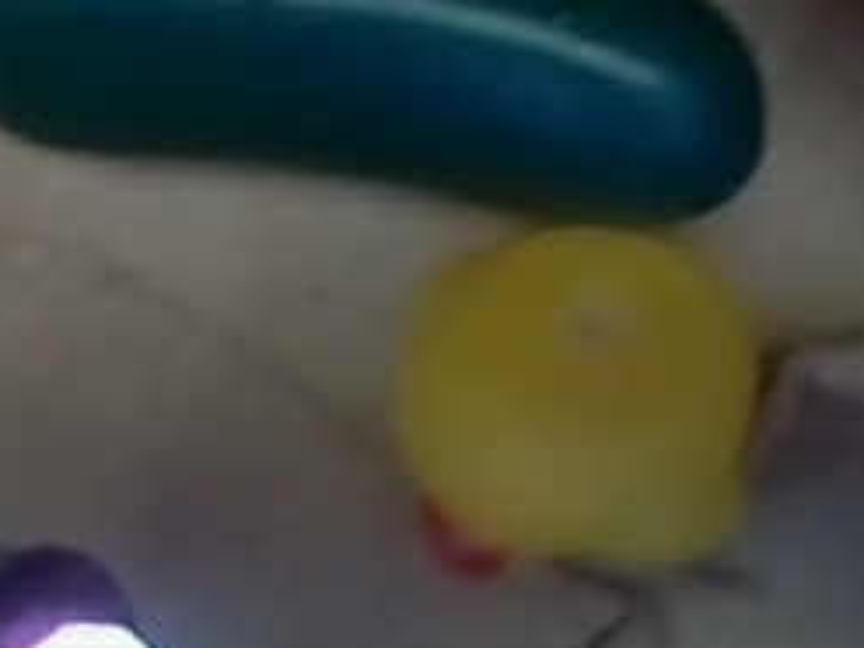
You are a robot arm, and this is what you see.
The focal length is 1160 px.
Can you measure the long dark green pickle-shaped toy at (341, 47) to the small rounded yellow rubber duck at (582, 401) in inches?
1.4
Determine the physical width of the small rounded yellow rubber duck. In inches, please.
1.2
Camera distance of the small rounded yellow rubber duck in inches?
3.7
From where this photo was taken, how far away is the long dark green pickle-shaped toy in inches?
3.6
